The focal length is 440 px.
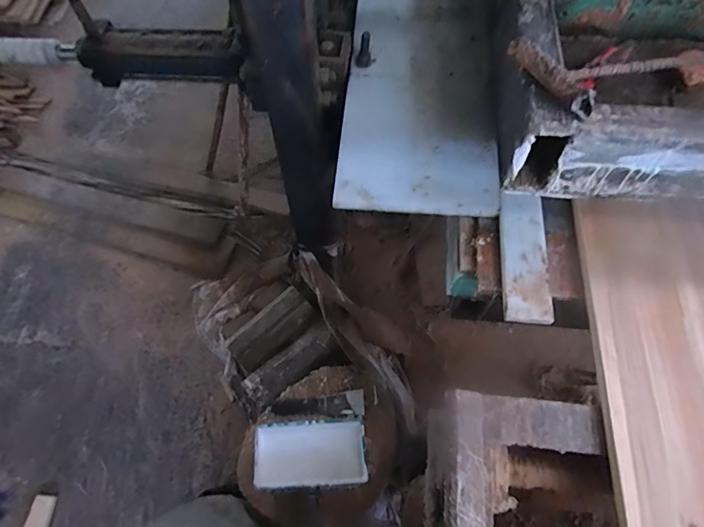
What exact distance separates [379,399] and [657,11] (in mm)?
810

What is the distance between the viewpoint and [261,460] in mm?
731

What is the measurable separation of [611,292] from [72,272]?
170.7cm

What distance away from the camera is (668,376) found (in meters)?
0.558

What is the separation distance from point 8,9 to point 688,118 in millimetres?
2736

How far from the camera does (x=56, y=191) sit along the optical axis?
1.838 meters

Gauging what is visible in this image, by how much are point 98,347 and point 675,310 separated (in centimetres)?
159.1

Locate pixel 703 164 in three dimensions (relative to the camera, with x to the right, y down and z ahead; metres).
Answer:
(0.391, -0.109, 0.513)

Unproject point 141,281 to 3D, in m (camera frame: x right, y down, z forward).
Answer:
(-0.777, 0.071, 1.605)

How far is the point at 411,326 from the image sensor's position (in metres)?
1.520

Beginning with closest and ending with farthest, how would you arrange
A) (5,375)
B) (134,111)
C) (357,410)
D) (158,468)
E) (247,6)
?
(247,6) < (357,410) < (158,468) < (5,375) < (134,111)

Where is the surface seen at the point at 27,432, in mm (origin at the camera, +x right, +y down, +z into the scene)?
(-1056, 552, 1379)

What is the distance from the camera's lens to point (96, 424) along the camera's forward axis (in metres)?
1.366

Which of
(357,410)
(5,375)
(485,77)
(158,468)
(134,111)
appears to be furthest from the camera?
(134,111)

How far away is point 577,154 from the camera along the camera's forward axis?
1.676 ft

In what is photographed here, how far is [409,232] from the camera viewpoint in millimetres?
1680

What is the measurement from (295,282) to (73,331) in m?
0.809

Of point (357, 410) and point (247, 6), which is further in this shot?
point (357, 410)

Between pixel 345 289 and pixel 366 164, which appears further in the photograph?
pixel 345 289

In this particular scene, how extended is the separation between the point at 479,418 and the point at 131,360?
4.278 ft

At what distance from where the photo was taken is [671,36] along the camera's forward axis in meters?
0.712

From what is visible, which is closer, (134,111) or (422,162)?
(422,162)

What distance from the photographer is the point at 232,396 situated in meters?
1.366
